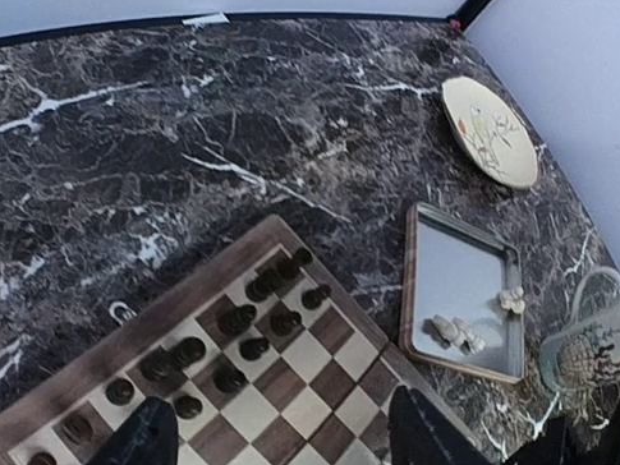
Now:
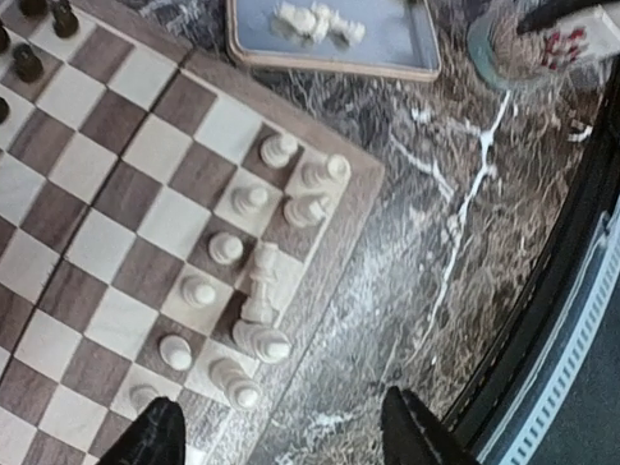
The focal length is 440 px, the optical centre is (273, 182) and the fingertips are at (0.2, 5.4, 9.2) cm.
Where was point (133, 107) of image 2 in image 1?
[347, 377]
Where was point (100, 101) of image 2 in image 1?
[327, 366]
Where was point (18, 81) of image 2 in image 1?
[270, 331]
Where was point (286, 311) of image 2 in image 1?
out of view
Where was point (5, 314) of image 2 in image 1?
out of view
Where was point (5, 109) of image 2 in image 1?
[258, 351]
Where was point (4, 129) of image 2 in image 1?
[253, 365]
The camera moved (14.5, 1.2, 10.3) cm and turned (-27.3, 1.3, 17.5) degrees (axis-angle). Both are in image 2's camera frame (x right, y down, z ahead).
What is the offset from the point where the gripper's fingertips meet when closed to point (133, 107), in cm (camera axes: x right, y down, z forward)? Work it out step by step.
Match in image 1: (347, 377)
Lens distortion: too large to triangulate
Estimated depth: about 23.4 cm
Right of the camera: about -7.8 cm
Down from the camera: about -4.2 cm
Offset = (right, down, depth) - fingertips = (-7.8, -4.2, 23.4) - (0.2, 5.4, 9.2) = (-8.0, -9.6, 14.2) cm
Would closing now pinch that exact spot? no
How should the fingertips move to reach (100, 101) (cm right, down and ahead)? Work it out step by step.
Match in image 1: (327, 366)
Lens distortion: too large to triangulate
Estimated depth: about 22.9 cm
Right of the camera: about -9.7 cm
Down from the camera: about -4.5 cm
Offset = (right, down, depth) - fingertips = (-9.7, -4.5, 22.9) - (0.2, 5.4, 9.2) = (-9.9, -9.9, 13.7) cm
Would closing now pinch that exact spot? no
